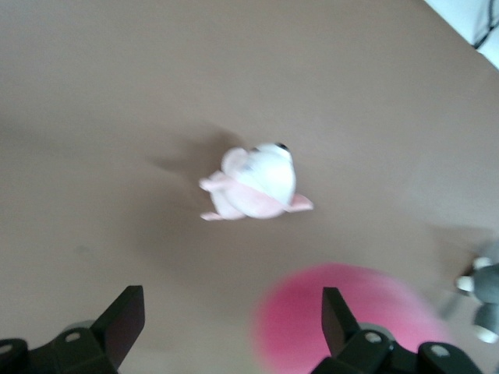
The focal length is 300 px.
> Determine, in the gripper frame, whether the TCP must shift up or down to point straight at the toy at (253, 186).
Up
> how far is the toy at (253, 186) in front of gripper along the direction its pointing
About 240 mm
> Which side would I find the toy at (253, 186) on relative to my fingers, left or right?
Right
